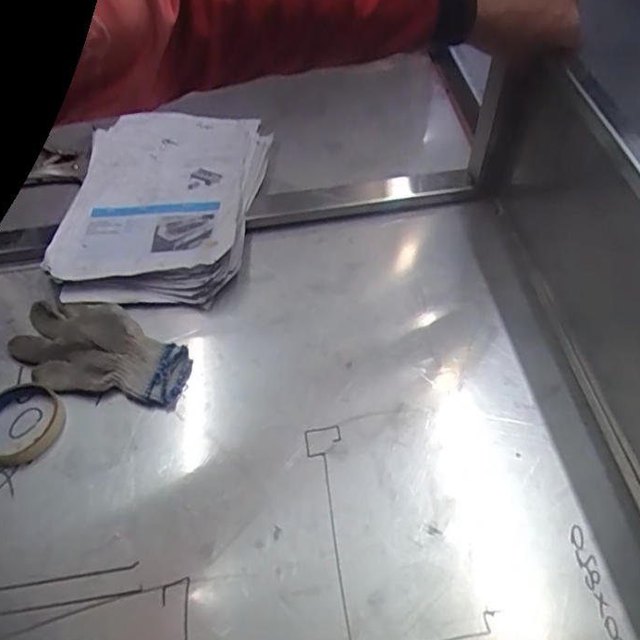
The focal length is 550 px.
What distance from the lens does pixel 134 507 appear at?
526mm

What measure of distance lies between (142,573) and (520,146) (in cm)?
68.9

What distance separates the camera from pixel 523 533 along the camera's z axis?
50.0 centimetres

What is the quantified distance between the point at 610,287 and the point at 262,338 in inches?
14.40

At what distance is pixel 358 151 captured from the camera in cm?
81.1

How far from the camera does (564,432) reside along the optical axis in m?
0.55

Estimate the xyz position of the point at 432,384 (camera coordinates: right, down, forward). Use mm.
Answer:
(121, 69, 596)

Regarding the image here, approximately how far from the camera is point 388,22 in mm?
438

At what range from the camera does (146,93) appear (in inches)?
14.53

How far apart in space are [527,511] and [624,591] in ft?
0.32

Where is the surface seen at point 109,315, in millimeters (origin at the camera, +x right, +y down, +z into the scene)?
(-239, -5, 629)

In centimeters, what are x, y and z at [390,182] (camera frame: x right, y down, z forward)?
(9.4, -18.3, 74.0)

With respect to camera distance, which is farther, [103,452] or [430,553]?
[103,452]

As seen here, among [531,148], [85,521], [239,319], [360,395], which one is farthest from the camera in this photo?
[531,148]

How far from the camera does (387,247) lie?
0.70 metres

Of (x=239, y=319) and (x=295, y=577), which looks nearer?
(x=295, y=577)

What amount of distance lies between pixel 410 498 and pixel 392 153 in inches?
19.68

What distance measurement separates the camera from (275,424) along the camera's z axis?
1.872ft

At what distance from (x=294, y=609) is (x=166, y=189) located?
21.24 inches

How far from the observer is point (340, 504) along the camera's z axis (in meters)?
0.52

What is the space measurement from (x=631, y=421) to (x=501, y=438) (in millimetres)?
141

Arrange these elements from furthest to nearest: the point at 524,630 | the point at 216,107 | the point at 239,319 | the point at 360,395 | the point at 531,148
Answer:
the point at 216,107 > the point at 531,148 > the point at 239,319 > the point at 360,395 > the point at 524,630

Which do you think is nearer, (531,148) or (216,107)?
(531,148)
